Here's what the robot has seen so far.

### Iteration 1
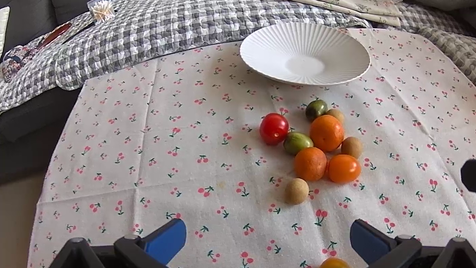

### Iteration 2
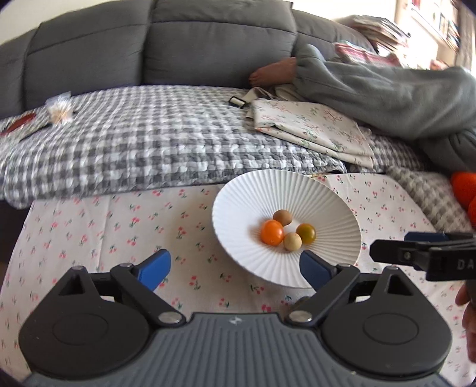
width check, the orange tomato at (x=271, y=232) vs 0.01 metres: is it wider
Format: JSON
{"answer": true}

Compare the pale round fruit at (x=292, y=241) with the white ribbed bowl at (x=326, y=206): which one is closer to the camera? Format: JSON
{"answer": "pale round fruit"}

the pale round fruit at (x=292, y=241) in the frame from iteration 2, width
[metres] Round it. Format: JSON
{"answer_m": 0.03}

